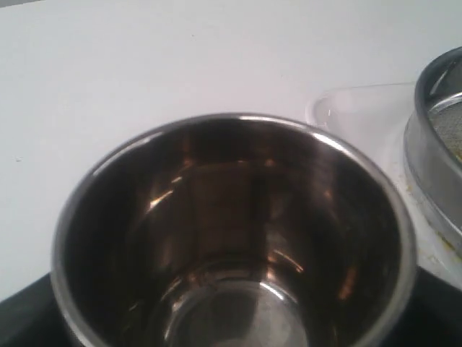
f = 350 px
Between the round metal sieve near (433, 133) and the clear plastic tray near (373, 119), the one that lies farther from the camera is the clear plastic tray.
